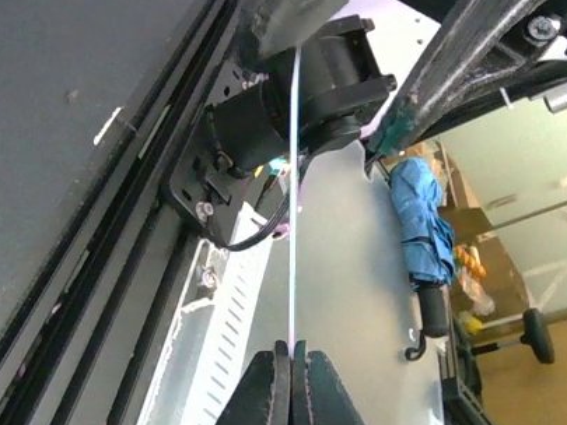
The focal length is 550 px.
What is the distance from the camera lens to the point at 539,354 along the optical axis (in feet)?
11.653

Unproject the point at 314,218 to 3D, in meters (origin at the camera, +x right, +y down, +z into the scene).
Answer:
(0.033, 0.006, 0.585)

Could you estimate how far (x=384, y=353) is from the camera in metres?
0.616

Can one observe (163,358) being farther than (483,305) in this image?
No

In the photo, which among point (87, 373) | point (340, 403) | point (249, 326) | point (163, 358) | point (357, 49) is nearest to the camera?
point (340, 403)

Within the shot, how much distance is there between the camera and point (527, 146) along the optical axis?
3.344m

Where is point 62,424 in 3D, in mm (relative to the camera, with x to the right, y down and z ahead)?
(-105, 100, 264)

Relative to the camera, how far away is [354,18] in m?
0.388

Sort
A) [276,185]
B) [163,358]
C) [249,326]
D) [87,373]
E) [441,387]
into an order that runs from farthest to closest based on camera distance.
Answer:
[441,387] > [276,185] > [249,326] > [163,358] > [87,373]

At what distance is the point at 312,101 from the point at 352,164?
1.251ft

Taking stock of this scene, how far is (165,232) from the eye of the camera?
0.374 m

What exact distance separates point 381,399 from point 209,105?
342 millimetres

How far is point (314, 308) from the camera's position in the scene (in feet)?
1.694

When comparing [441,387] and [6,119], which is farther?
[441,387]

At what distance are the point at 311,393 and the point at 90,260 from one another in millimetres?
270

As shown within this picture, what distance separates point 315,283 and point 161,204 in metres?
0.204

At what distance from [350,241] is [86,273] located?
15.04 inches

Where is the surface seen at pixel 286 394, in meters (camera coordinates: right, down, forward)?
(0.000, 0.025, 0.078)

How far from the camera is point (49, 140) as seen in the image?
1.045 feet

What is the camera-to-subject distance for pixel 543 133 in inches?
129.09

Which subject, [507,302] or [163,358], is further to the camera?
[507,302]

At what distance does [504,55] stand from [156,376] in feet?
0.857

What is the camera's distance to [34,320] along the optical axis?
10.87 inches
